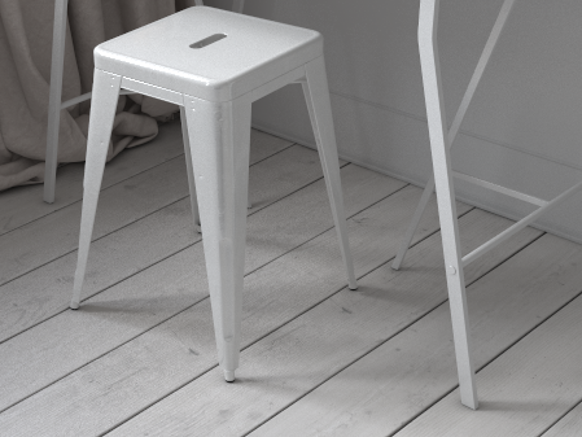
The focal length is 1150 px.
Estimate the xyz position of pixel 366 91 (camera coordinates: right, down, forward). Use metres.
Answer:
(0.17, -0.29, 2.73)

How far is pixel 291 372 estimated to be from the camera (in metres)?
2.05

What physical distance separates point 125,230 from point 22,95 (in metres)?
0.42

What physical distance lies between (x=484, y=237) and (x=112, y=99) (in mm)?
913

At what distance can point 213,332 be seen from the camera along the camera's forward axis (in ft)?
7.08

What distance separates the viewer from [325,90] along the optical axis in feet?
6.82

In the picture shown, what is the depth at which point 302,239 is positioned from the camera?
2.48 meters

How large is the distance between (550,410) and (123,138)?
1.36 metres

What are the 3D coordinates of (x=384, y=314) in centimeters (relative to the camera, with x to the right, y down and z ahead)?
(18, 18, 223)

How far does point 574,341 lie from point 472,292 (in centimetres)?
23

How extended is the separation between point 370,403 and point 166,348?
1.29 ft

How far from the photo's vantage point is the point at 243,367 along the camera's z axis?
2.06 m

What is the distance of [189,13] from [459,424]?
2.91 feet

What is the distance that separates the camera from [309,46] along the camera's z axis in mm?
2005

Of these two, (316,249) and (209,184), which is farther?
(316,249)

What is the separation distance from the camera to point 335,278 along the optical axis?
234cm

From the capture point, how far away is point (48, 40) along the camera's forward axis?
8.58 ft

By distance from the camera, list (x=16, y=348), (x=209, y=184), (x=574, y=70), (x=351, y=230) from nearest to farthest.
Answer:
(x=209, y=184) < (x=16, y=348) < (x=574, y=70) < (x=351, y=230)

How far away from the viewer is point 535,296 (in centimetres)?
230

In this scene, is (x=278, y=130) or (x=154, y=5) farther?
(x=278, y=130)

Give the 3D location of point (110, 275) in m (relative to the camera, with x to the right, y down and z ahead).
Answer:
(-0.37, 0.12, 2.34)

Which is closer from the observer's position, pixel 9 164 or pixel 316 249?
pixel 316 249

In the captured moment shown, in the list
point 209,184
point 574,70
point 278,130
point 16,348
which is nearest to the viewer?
point 209,184
